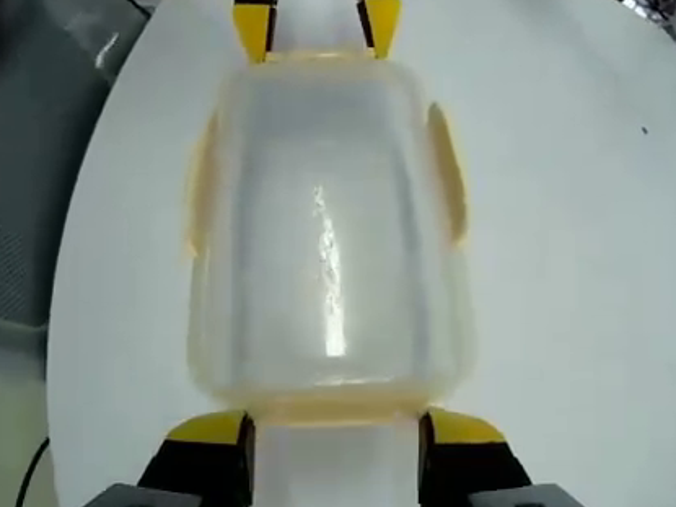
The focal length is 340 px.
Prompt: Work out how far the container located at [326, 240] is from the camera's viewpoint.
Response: 7.1 inches, roughly.

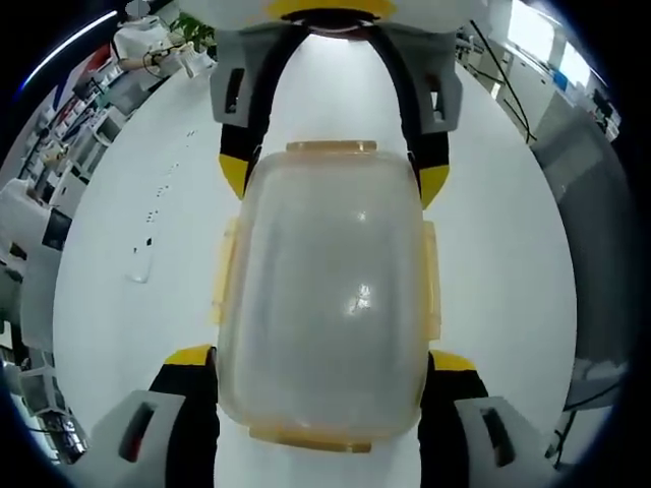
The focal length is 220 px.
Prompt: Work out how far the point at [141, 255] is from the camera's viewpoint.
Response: 8.5 inches, roughly.

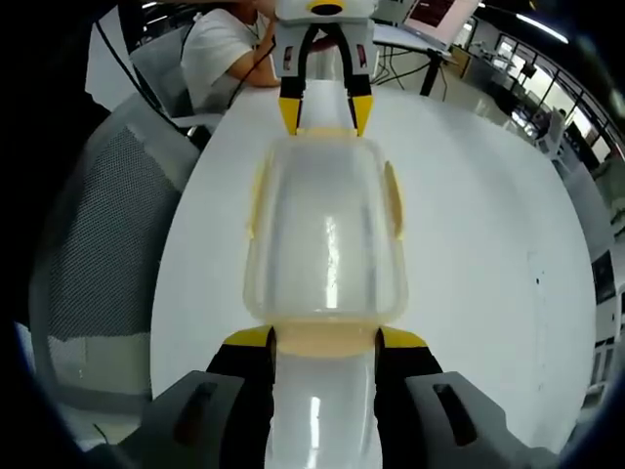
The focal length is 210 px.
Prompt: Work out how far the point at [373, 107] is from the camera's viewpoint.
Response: 13.8 inches, roughly.

